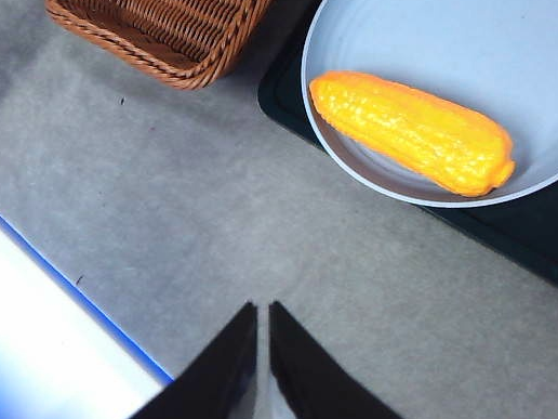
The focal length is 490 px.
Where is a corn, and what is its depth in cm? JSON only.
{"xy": [411, 132], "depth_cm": 29.2}
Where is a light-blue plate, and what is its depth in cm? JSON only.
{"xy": [468, 5], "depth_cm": 33.4}
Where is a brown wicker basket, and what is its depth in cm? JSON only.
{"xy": [160, 0], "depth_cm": 43.0}
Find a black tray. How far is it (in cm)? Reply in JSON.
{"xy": [544, 245], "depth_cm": 29.0}
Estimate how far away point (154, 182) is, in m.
0.41
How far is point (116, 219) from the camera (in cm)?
41.1
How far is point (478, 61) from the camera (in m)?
0.33
